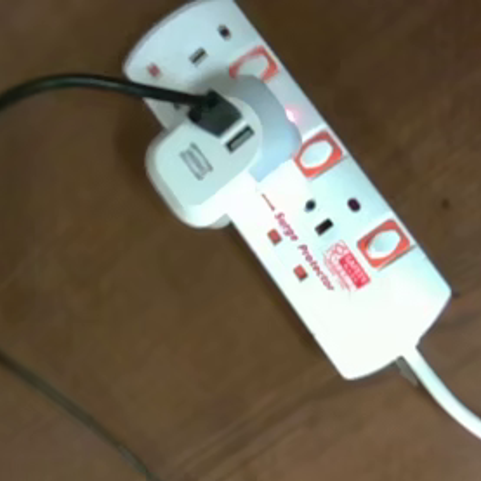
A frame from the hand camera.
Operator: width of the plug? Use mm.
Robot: Approximately 46 millimetres.
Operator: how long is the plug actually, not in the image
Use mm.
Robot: Approximately 67 millimetres.
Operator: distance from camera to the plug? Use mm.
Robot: Approximately 253 millimetres.
